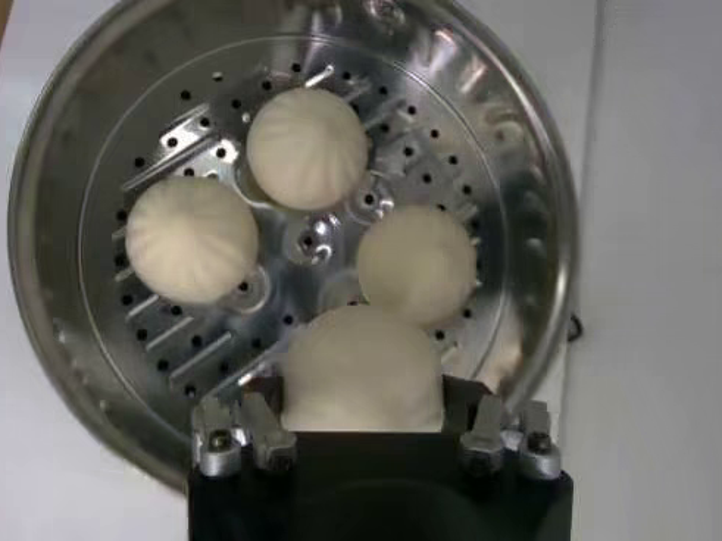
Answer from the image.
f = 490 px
Tell me which of the surface at 143,152 and the surface at 628,238 sits nearer to the lens. -> The surface at 143,152
Tell me which of the surface at 69,141 and the surface at 125,190 is more distant from the lens. -> The surface at 125,190
Who is nearer to the camera, the surface at 396,456 or the surface at 166,504? -> The surface at 396,456
Find the distance between the surface at 396,456 and the surface at 166,504. In cm, please. No need to be exact. Spell it out. -> Thirty-five centimetres
